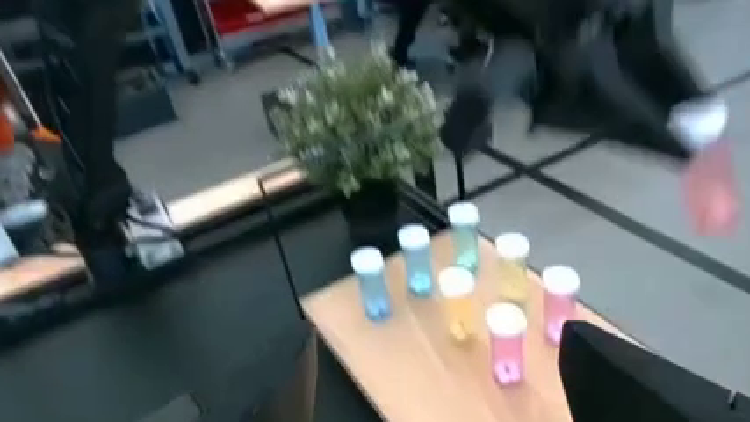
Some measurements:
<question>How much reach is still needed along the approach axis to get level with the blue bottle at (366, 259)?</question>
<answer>approximately 34.9cm</answer>
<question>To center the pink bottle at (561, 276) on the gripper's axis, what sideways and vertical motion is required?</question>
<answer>right: 12.3cm / down: 11.6cm</answer>
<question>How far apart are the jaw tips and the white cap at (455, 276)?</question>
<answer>approximately 34.2cm</answer>
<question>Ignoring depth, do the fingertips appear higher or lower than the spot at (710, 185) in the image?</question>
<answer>lower</answer>
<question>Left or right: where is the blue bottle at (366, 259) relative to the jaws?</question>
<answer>left</answer>
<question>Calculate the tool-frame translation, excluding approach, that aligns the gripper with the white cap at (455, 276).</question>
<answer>right: 4.7cm / down: 12.6cm</answer>
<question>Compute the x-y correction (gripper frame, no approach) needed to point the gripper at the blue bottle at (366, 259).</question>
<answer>left: 2.5cm / down: 12.5cm</answer>
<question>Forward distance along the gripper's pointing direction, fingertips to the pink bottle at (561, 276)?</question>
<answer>approximately 29.3cm</answer>
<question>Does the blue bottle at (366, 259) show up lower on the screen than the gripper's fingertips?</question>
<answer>no</answer>
